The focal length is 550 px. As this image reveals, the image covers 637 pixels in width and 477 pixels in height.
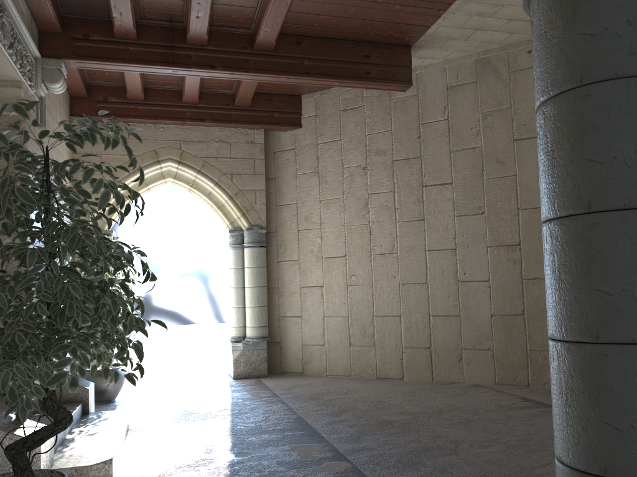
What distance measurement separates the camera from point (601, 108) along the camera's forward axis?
97cm

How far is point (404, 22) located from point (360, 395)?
133 inches

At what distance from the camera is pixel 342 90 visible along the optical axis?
6.33 meters

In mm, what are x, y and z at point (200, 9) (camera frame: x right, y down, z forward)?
(-904, -1960, 4227)

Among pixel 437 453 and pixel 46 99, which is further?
pixel 46 99

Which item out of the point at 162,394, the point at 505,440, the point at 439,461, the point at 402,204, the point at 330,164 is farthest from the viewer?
the point at 330,164

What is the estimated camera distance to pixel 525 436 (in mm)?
3463

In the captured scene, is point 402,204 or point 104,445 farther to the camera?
point 402,204

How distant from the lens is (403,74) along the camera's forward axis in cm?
534

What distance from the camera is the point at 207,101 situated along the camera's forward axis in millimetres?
6304

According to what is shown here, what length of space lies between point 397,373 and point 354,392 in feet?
2.80

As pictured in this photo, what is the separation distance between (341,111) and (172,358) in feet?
16.1

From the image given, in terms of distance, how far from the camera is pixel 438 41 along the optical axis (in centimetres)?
533

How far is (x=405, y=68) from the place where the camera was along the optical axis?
17.5 ft

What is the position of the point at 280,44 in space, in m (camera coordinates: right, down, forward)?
(-0.34, -2.01, 5.03)

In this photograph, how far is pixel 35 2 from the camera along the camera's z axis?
13.3 ft

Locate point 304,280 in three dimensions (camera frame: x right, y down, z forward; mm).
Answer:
(-165, 192, 6495)

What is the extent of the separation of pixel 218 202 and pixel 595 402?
19.4ft

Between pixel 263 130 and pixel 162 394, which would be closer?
pixel 162 394

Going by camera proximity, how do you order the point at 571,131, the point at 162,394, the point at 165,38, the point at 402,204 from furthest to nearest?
the point at 402,204 > the point at 162,394 > the point at 165,38 > the point at 571,131

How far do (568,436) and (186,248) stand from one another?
7.49 metres

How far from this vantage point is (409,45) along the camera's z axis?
536 centimetres

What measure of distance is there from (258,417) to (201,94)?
382cm
